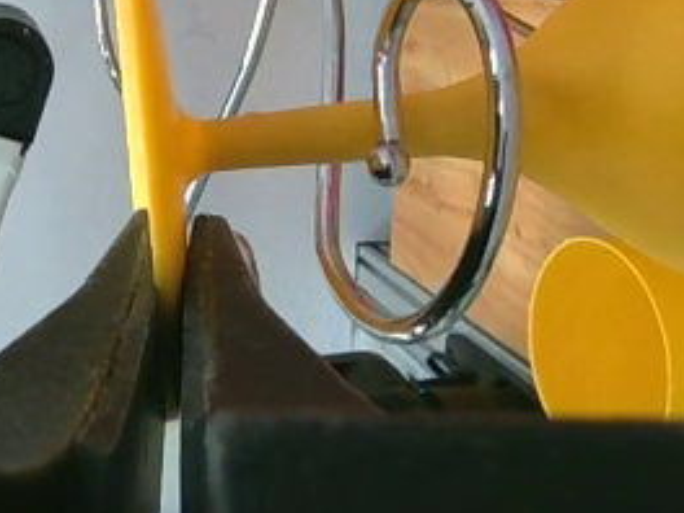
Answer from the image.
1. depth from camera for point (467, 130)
Approximately 14.6 cm
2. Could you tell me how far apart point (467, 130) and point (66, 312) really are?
Approximately 6.7 cm
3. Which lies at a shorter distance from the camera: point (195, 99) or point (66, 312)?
Point (66, 312)
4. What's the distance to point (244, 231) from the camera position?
Approximately 98.6 cm
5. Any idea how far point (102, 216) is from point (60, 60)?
Approximately 15.1 cm
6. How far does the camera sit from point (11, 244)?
Approximately 90.7 cm
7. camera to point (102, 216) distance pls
Approximately 92.8 cm
